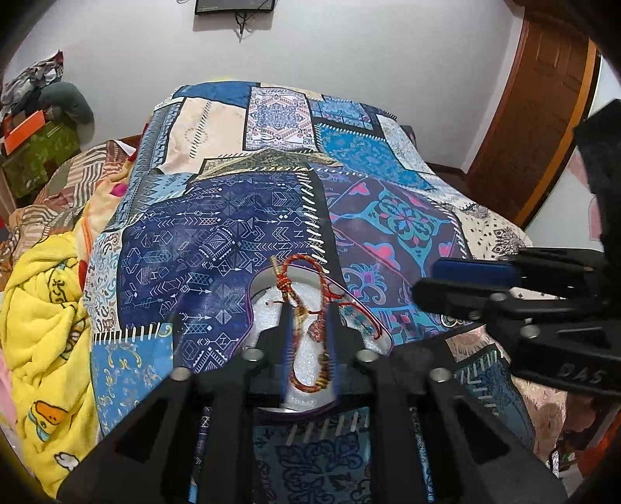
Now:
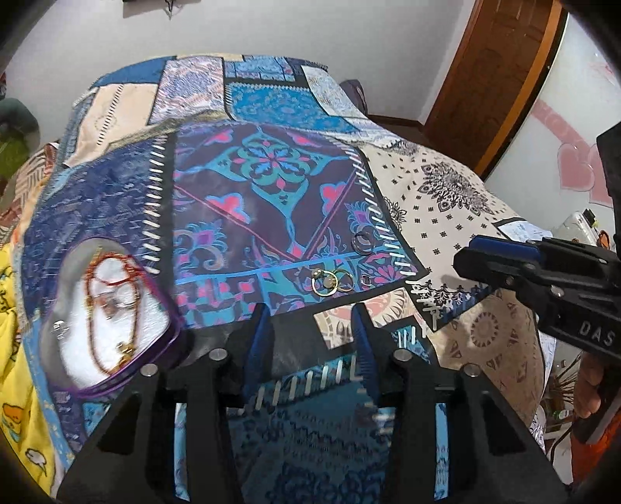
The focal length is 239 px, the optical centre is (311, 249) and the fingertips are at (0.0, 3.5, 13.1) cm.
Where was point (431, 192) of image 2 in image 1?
[502, 252]
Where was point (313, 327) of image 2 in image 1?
[446, 348]
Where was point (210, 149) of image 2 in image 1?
[355, 199]
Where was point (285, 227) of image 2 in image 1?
[420, 275]
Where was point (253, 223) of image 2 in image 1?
[402, 270]
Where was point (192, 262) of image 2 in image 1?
[364, 297]
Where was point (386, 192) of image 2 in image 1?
[474, 252]
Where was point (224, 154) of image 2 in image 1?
[370, 206]
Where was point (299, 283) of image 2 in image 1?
[433, 318]
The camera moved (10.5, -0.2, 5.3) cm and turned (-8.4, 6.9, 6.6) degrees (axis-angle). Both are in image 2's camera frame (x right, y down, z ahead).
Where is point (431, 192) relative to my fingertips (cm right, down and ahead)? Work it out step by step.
Same point in image 1: (502, 252)
Lens distortion: too large to triangulate
Depth: about 24.0 cm
Right of the camera: about 13.6 cm
Down from the camera: about -6.5 cm
From the fingertips = (right, down, depth) - fingertips = (13.6, -6.5, 24.0) - (0.0, 3.5, 13.1) = (13.6, -10.0, 10.9) cm
If I closed now, would that point be between the fingertips? no
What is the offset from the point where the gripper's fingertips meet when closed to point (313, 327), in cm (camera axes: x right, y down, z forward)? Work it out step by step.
Same point in image 1: (446, 348)
Lens distortion: too large to triangulate
Depth: about 14.8 cm
Right of the camera: about 0.1 cm
Down from the camera: about 5.0 cm
From the fingertips = (right, down, depth) - fingertips = (0.1, 5.0, 14.8) - (0.0, 3.5, 13.1) = (0.1, 1.5, 1.7) cm
If I closed now, would that point be between the fingertips? no
